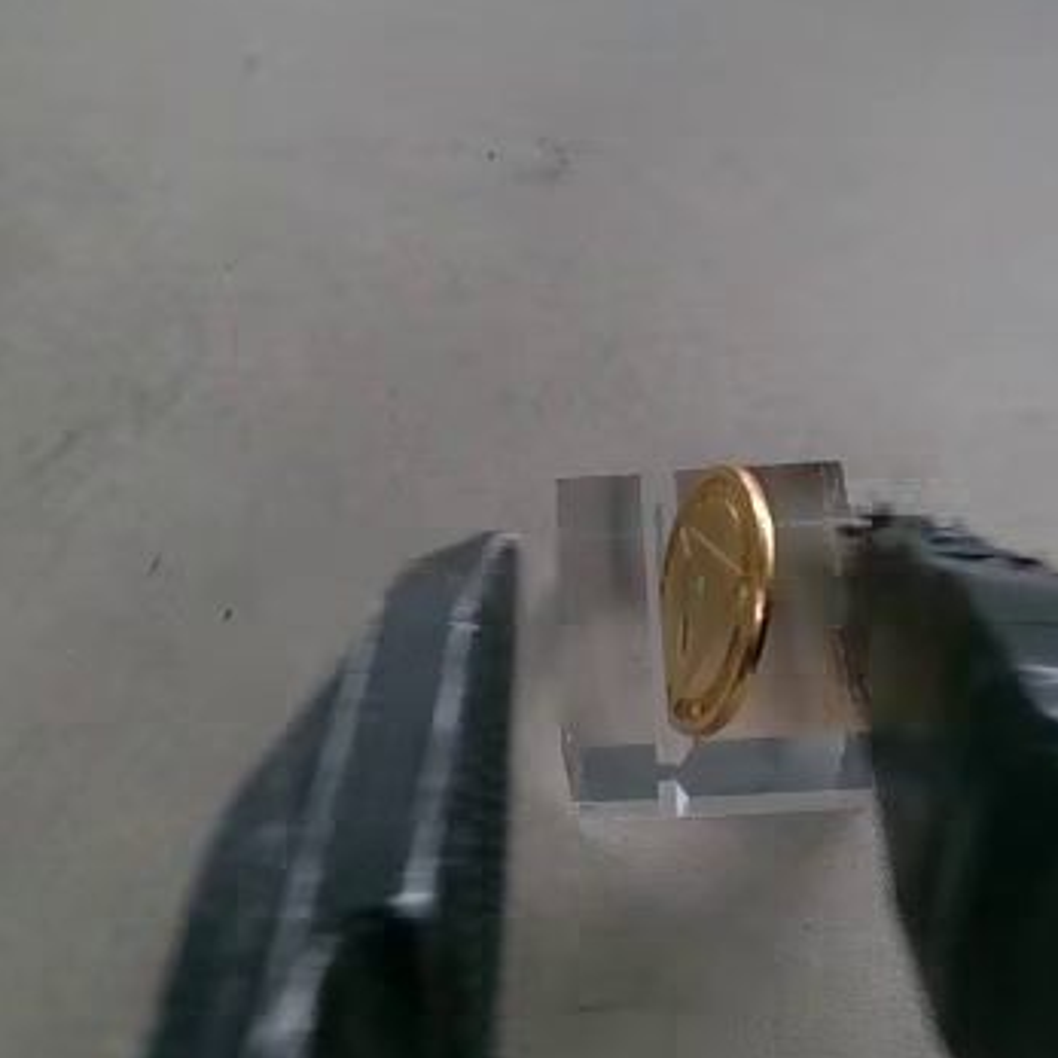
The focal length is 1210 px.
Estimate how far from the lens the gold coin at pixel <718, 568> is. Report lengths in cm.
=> ~9.9 cm.
